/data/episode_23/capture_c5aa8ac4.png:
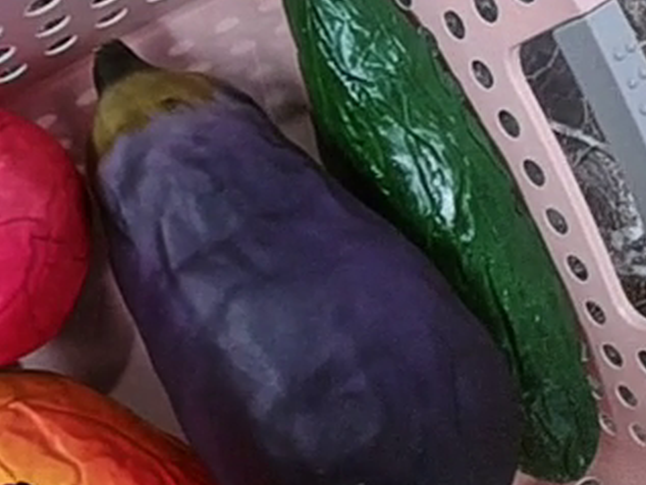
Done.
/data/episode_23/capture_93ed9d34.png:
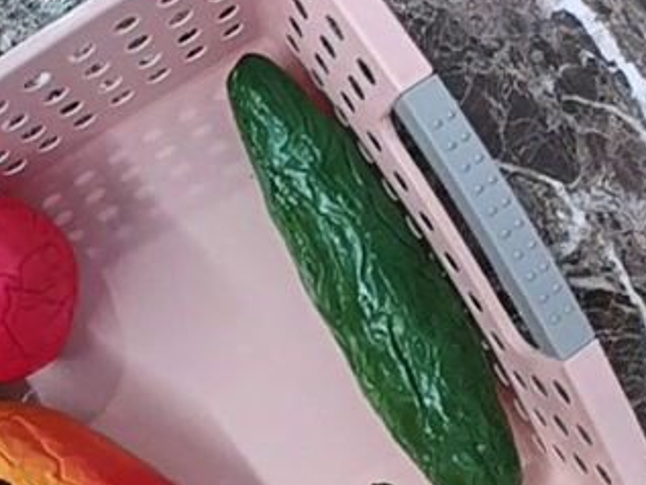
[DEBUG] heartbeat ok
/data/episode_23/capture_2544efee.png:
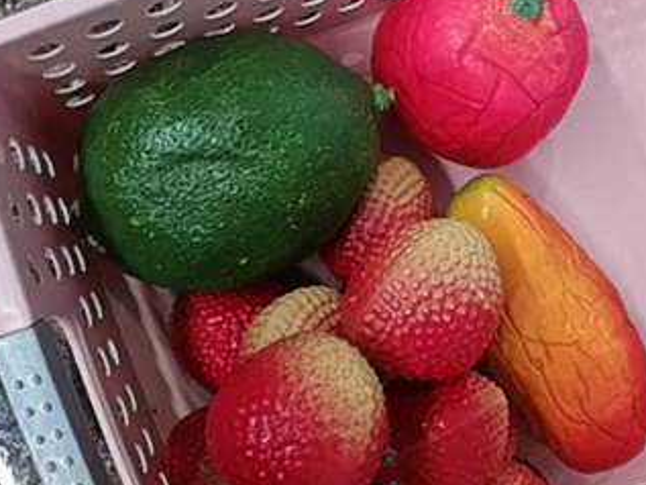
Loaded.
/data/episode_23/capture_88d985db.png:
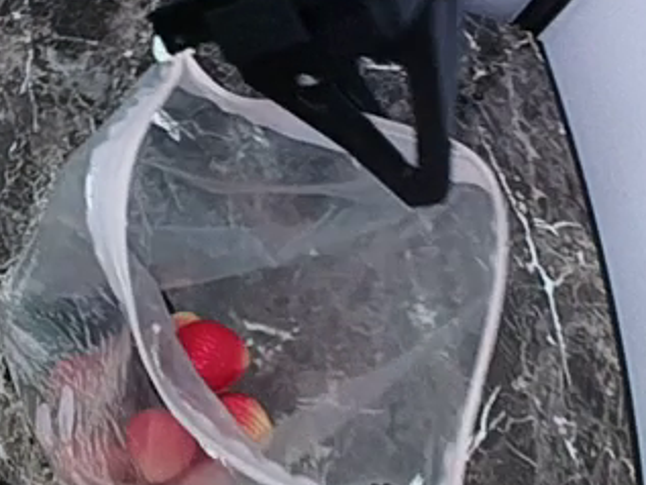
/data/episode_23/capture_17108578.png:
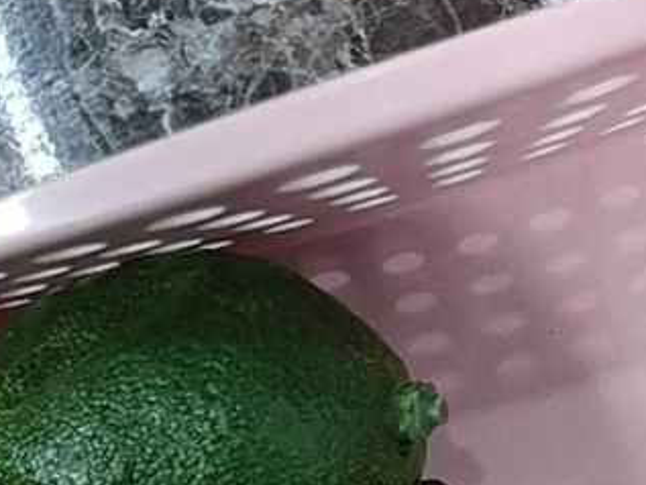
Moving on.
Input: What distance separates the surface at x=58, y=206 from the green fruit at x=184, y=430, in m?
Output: 0.033 m.
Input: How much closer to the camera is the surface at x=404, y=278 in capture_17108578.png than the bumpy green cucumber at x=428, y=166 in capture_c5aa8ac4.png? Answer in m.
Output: 0.038 m.
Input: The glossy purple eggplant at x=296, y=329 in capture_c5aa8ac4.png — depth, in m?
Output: 0.139 m.
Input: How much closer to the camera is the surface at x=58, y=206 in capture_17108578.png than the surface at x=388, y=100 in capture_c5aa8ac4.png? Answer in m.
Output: 0.112 m.
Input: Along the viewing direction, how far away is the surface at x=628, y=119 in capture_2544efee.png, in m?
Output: 0.251 m.
